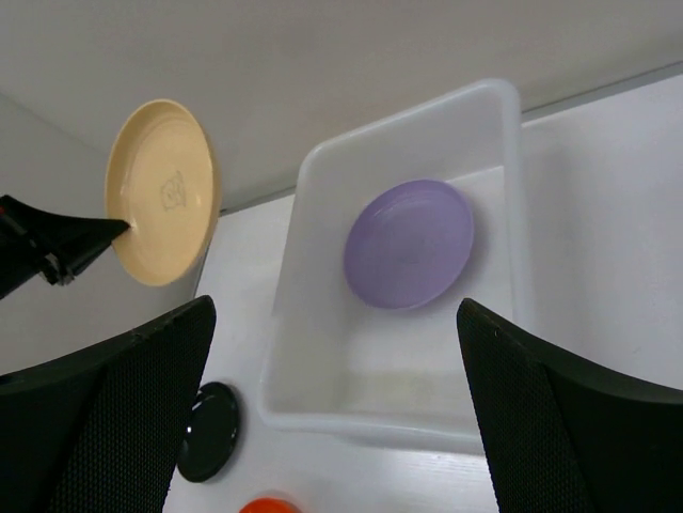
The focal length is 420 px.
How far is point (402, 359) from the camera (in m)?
0.531
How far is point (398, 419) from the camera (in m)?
0.370
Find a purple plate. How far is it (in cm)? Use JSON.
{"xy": [409, 243], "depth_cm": 59.2}
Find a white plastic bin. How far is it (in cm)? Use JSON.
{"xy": [356, 371], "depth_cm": 56.1}
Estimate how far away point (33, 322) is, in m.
0.691
